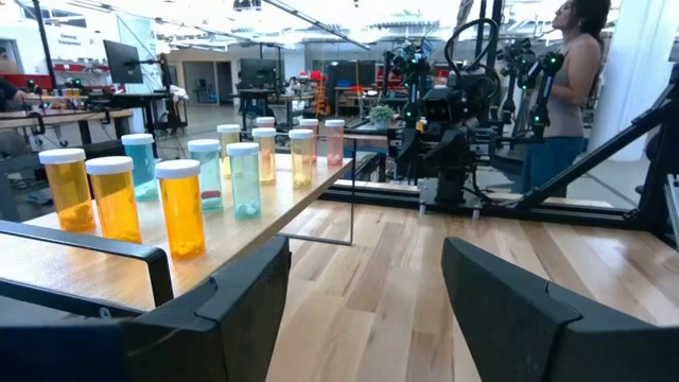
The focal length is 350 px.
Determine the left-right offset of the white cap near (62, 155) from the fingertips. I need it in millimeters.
210 mm to the left

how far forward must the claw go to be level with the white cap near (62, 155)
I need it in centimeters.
13.9 cm

